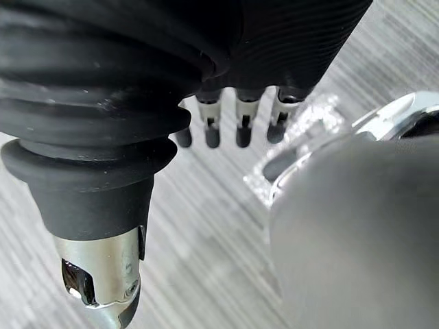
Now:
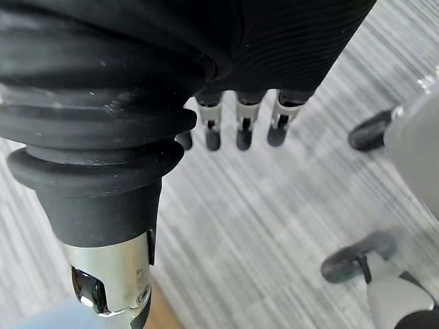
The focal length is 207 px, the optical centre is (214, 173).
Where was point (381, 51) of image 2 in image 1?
hidden
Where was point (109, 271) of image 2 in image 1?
on the gripper
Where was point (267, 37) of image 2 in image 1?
on the gripper
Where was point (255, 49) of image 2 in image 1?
on the gripper
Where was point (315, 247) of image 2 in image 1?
[207, 294]
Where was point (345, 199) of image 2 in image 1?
[226, 250]
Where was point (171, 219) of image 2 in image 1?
hidden
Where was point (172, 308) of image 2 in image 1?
out of view
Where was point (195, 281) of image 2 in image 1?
out of view
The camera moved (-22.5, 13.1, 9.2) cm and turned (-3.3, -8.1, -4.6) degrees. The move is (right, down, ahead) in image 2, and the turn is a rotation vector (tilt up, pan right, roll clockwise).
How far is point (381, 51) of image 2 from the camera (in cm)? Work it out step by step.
Match in image 1: hidden, so can't triangulate
Depth by eye ~ 51.5 cm
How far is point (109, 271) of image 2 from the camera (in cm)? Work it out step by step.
Match in image 1: it moves with the camera, so can't triangulate
Depth by eye ~ 6.7 cm
